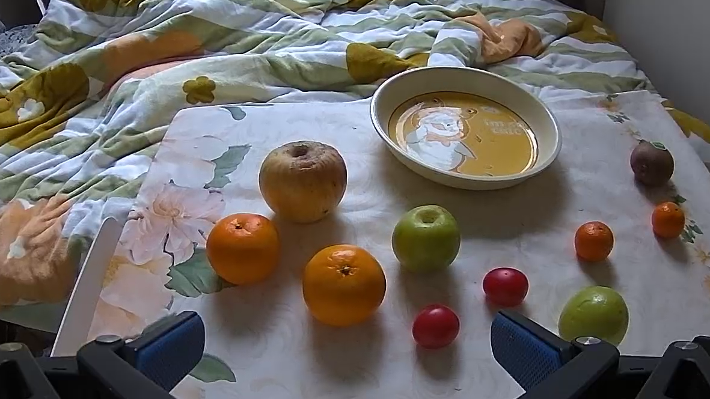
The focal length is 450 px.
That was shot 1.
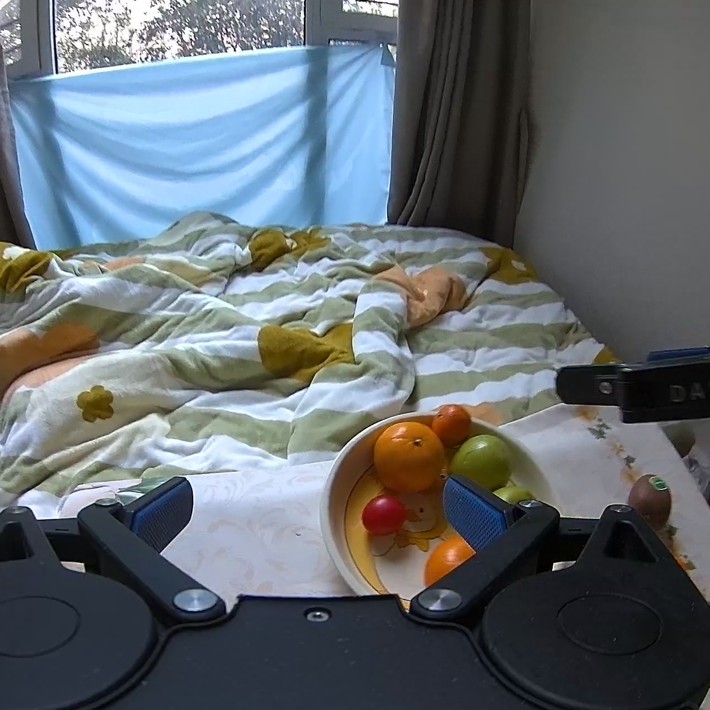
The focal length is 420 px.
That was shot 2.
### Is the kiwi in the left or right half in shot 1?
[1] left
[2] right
2

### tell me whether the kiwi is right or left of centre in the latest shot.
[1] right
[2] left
1

